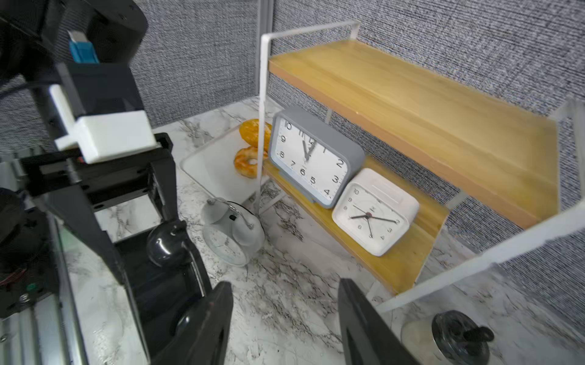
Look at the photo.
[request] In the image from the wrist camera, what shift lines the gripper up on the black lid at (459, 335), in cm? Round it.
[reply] right by 24 / down by 23
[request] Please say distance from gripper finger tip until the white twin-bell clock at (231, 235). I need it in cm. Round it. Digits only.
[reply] 26
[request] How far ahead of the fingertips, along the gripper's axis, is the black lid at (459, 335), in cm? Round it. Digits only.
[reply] 10
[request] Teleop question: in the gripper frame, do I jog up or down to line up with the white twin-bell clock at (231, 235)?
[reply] down
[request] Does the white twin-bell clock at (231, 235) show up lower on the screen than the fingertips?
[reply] no
